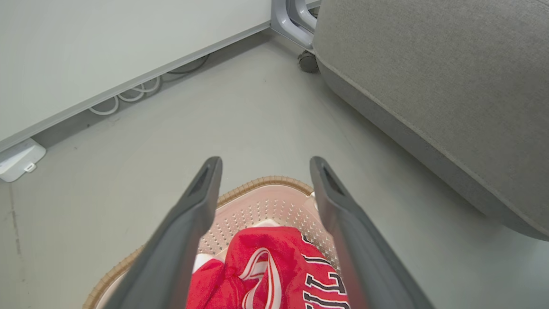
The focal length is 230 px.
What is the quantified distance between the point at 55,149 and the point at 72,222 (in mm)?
195

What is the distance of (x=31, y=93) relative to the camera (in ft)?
1.28

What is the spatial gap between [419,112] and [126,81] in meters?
0.58

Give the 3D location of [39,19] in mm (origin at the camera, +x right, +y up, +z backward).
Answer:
(-368, 211, -330)

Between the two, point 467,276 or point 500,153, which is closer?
point 500,153

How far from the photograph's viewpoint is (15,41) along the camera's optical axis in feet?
1.07

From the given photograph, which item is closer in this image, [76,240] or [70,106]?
[76,240]

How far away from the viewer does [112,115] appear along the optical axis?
0.55 meters

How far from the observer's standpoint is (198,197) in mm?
84

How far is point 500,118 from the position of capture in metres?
0.28

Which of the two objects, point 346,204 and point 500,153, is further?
point 500,153

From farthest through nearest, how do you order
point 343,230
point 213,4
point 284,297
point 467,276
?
1. point 213,4
2. point 467,276
3. point 284,297
4. point 343,230

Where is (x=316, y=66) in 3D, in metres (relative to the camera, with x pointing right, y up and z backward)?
(0.116, 0.249, -0.644)

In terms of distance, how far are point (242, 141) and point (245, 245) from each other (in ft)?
0.80

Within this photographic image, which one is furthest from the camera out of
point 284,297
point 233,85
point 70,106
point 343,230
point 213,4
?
point 233,85

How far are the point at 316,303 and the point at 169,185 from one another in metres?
0.34

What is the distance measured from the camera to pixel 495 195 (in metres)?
0.34

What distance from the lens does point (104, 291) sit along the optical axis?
0.773 ft

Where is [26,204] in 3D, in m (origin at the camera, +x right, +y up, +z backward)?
(-0.481, -0.098, -0.424)

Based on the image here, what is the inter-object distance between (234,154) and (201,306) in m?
0.28

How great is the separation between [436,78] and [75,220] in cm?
64.7

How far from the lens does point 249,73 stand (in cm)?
64.8

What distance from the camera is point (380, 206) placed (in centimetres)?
45.4
